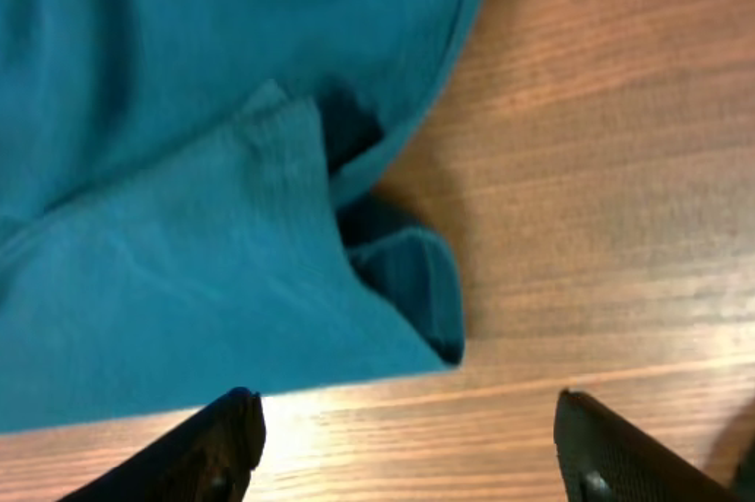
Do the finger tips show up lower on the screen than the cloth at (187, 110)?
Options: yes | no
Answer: yes
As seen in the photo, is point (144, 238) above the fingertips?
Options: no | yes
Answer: yes
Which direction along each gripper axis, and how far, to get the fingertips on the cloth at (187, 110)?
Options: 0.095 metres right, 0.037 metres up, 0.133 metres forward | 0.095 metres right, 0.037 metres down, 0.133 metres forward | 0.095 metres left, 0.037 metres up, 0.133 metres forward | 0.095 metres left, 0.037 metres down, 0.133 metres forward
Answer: 0.095 metres left, 0.037 metres up, 0.133 metres forward
